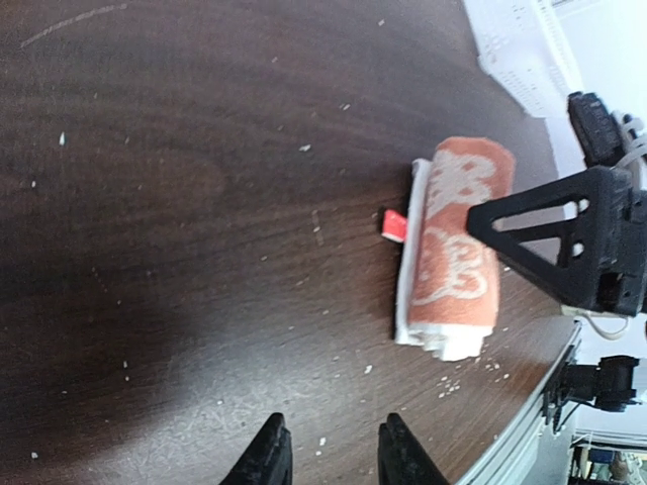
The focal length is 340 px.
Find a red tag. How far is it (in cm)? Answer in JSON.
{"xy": [394, 227], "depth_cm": 20.8}
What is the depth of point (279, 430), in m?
0.08
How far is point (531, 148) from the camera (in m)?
0.46
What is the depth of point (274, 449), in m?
0.07
